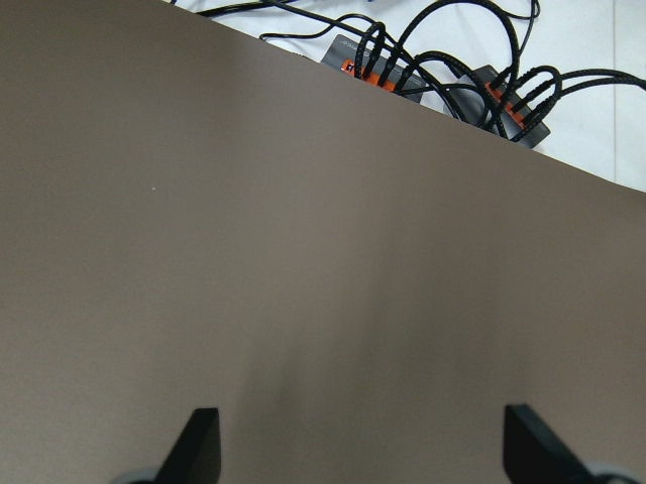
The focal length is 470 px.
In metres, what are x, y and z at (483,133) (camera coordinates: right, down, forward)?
(0.123, -0.085, 0.360)

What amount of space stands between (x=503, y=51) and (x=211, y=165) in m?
0.379

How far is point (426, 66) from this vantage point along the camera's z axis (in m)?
0.461

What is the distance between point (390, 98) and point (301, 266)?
151mm

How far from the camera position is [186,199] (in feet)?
0.918

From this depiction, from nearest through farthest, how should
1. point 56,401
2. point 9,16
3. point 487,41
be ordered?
point 56,401 → point 9,16 → point 487,41

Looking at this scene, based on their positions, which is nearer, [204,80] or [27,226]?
[27,226]

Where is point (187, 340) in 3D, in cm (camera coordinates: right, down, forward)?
(-7.3, 5.1, 25.1)

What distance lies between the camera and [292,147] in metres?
0.312

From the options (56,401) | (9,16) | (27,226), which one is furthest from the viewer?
(9,16)

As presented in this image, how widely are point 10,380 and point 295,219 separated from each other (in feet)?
0.558

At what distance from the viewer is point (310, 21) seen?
442 millimetres

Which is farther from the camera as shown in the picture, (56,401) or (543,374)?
(543,374)

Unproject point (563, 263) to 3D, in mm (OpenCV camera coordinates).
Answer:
(174, 14, 340)

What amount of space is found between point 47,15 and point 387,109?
0.231 meters

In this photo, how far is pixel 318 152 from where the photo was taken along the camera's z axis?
0.316 m

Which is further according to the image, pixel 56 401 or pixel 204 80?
pixel 204 80

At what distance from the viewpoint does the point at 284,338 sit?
10.46 inches

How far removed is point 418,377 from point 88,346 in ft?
0.597

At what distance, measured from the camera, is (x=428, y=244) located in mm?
315

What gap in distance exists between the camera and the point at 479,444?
27.2 cm

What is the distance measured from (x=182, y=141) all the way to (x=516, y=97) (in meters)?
0.335

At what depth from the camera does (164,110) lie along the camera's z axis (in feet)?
0.969
